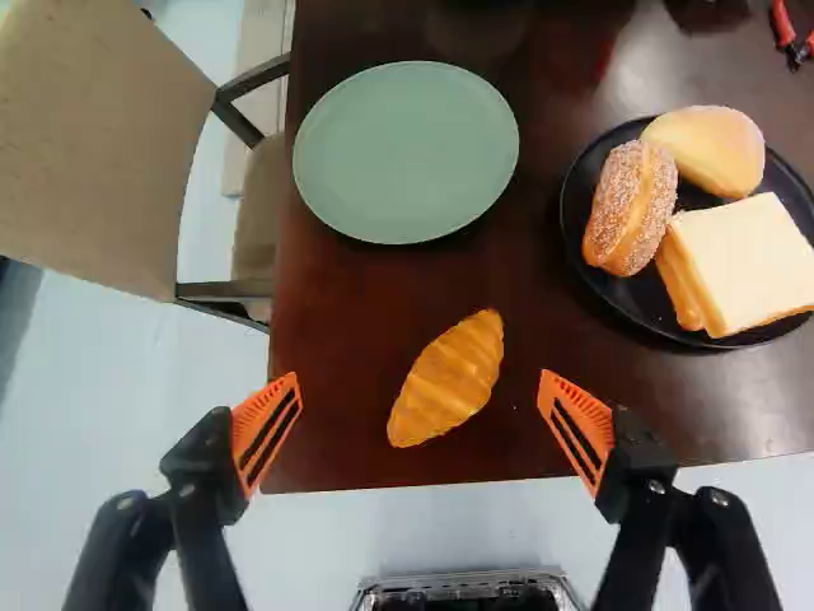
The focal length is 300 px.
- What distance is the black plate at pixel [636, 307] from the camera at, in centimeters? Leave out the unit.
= 28.6
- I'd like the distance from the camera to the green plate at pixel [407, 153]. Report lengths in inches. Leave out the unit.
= 13.9
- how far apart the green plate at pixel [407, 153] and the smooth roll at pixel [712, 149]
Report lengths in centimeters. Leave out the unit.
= 29.8
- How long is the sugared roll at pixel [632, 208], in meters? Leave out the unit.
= 0.130
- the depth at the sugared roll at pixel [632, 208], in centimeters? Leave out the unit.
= 25.5
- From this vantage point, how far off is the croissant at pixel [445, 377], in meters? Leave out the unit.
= 0.243
